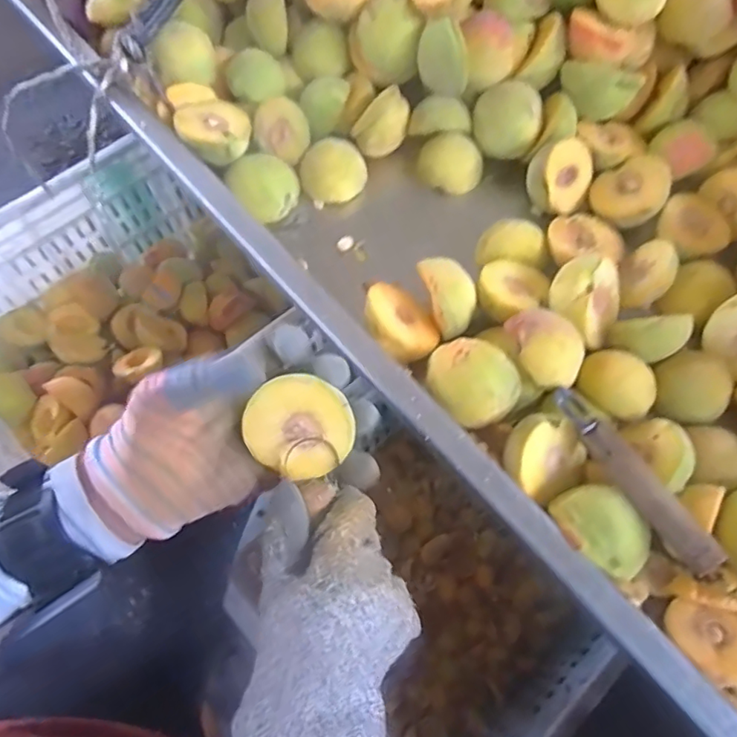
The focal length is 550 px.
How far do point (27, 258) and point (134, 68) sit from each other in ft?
1.133

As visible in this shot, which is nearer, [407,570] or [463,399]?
[463,399]

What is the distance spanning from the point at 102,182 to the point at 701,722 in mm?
809

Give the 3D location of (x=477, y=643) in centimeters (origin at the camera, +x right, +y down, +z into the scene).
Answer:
(12.4, 31.2, 59.0)

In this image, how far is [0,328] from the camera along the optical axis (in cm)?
72.8

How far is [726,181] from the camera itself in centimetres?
45.0

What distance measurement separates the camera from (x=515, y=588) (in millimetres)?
616

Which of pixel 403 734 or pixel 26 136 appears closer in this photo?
pixel 403 734

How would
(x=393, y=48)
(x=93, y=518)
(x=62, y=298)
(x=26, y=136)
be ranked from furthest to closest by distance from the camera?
1. (x=26, y=136)
2. (x=62, y=298)
3. (x=393, y=48)
4. (x=93, y=518)

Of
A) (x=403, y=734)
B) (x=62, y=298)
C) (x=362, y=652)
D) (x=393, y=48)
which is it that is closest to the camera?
(x=362, y=652)

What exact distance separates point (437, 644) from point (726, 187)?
52.5cm

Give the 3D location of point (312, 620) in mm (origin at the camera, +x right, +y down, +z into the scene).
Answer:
(-26, 120, 254)

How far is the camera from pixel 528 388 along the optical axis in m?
0.389

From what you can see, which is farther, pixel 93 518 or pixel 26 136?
pixel 26 136

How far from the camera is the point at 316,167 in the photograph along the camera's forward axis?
19.21 inches

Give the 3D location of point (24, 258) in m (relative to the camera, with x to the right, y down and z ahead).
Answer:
(-0.422, -0.131, 0.737)

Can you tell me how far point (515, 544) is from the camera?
2.089 feet

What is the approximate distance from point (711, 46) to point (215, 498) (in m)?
0.533

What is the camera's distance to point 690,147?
45.9 cm

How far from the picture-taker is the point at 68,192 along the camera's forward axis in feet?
2.370

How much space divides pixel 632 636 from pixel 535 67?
0.447 meters

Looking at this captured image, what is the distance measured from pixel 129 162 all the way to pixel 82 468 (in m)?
0.577

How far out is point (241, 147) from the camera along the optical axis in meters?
0.489
